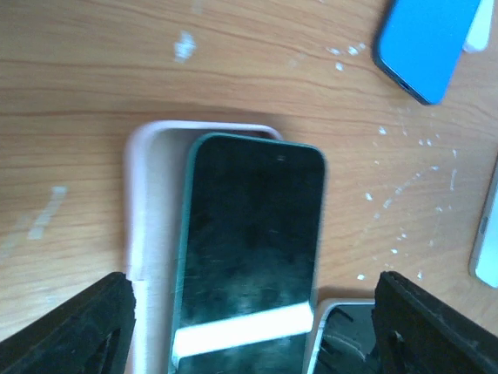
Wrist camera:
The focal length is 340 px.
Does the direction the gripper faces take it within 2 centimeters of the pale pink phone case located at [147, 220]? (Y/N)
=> N.
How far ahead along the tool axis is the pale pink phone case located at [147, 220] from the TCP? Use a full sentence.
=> Depth-wise, along the approach, the pale pink phone case located at [147, 220] lies in front of the fingers by 1.7 inches.
